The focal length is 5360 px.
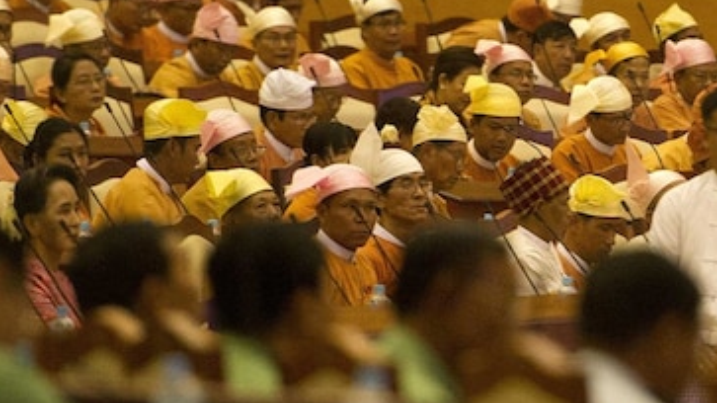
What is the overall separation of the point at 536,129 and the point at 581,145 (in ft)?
3.54

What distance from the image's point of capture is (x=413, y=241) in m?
8.84

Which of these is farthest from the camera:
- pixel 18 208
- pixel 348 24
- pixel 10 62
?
pixel 348 24

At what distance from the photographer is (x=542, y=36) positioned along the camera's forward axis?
2464cm

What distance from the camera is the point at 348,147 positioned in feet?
61.9

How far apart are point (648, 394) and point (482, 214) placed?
398 inches

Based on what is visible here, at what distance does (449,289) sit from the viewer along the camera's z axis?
860 centimetres

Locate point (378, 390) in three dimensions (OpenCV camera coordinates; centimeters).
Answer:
(3, 27, 771)

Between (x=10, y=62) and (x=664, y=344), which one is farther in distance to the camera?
(x=10, y=62)

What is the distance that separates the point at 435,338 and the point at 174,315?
1.79ft

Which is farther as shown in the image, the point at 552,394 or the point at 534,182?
the point at 534,182

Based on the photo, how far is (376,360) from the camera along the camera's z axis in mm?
7889

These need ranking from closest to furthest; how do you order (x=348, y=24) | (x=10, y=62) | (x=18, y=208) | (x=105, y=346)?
(x=105, y=346), (x=18, y=208), (x=10, y=62), (x=348, y=24)

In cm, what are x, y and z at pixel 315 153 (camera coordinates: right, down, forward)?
(-15, -17, 1890)

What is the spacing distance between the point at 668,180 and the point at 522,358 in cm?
1163

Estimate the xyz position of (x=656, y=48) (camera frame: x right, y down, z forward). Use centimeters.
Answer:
(154, -79, 2772)

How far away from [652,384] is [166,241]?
226cm

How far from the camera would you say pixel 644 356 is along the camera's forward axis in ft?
26.4

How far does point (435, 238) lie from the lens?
874 cm

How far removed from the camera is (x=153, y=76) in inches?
976

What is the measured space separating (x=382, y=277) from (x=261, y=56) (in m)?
7.60

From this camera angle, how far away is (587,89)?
69.5 feet
